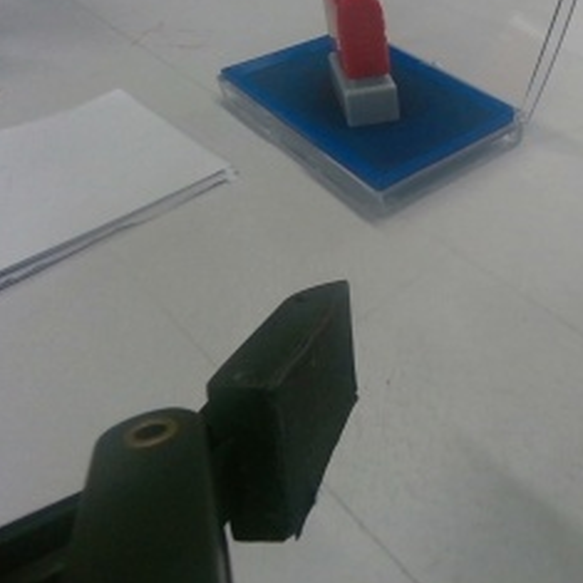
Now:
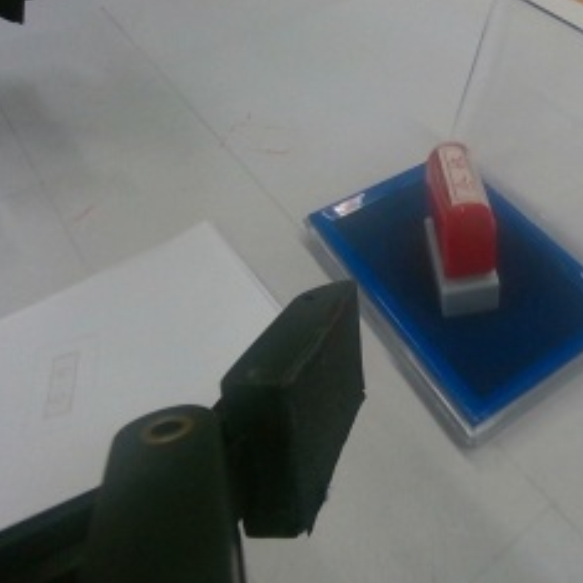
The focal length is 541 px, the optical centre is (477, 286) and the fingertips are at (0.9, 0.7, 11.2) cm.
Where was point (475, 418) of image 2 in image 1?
[382, 184]
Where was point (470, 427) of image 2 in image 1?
[377, 191]
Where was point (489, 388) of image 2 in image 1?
[394, 165]
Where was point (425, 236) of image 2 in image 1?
[329, 67]
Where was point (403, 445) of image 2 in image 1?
[316, 223]
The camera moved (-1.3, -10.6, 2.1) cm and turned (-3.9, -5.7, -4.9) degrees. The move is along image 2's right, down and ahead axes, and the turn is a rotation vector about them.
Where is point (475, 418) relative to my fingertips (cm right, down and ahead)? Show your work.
Match in image 1: (382, 184)
Lens distortion: small
With the camera's turn undone = (382, 184) rotated by (3.9, 5.7, 4.9) degrees = (446, 141)
Shift in y = 141 - 418 = -277 px
Pixels from centre = 141 - 286 = -145 px
Depth = (focal length × move down - pixels from centre × move ahead) / shift = (541 × (-10.6) - (-145) × 2.1) / (-277) = (-5734.6 - (-304.5)) / (-277) = -5430.1 / (-277) = 19.6 cm
Right of the camera = (x - centre x) × depth / focal length = (475 - 477) × 19.6 / 541 = -0.1 cm
Down from the camera = (y - centre y) × depth / focal length = (418 - 286) × 19.6 / 541 = 4.8 cm
Offset = (right, down, depth) - fingertips = (-0.1, 4.8, 19.6) - (0.9, 0.7, 11.2) = (-1.0, 4.1, 8.4) cm
Between the fingers? no
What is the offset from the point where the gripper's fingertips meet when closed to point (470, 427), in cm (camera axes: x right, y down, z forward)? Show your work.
Match in image 1: (377, 191)
Lens distortion: small
With the camera's turn undone = (377, 191) rotated by (3.9, 5.7, 4.9) degrees = (441, 148)
Shift in y = 148 - 427 = -279 px
Pixels from centre = 148 - 286 = -138 px
Depth = (focal length × move down - pixels from centre × move ahead) / shift = (541 × (-10.6) - (-138) × 2.1) / (-279) = (-5734.6 - (-289.8)) / (-279) = -5444.8 / (-279) = 19.5 cm
Right of the camera = (x - centre x) × depth / focal length = (470 - 477) × 19.5 / 541 = -0.3 cm
Down from the camera = (y - centre y) × depth / focal length = (427 - 286) × 19.5 / 541 = 5.1 cm
Offset = (right, down, depth) - fingertips = (-0.3, 5.1, 19.5) - (0.9, 0.7, 11.2) = (-1.2, 4.4, 8.3) cm
Between the fingers? no
